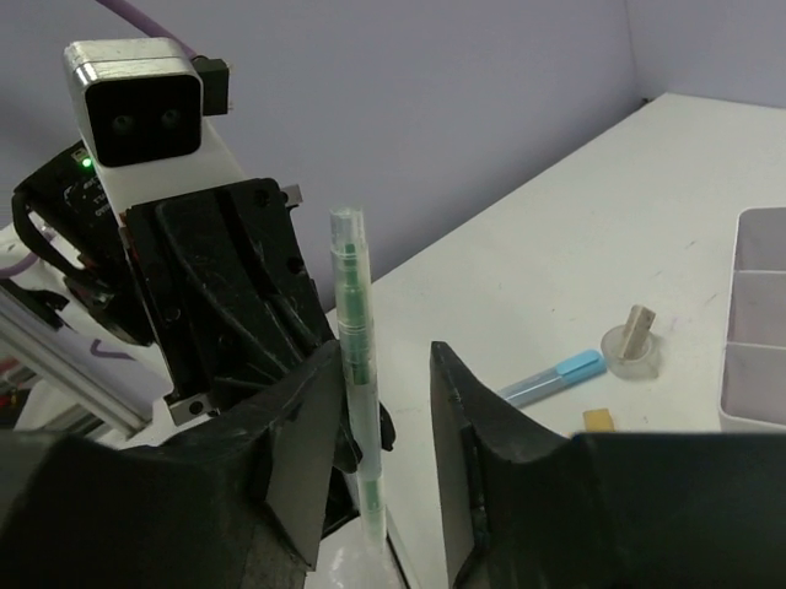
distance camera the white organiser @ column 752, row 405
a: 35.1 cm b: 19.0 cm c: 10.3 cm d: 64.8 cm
a
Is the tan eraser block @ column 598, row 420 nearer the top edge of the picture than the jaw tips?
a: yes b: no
b
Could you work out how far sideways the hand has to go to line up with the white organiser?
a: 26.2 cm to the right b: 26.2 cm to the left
a
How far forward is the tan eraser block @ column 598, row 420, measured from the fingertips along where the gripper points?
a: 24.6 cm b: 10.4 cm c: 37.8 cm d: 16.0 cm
b
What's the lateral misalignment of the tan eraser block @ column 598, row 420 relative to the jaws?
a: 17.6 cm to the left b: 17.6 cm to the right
b
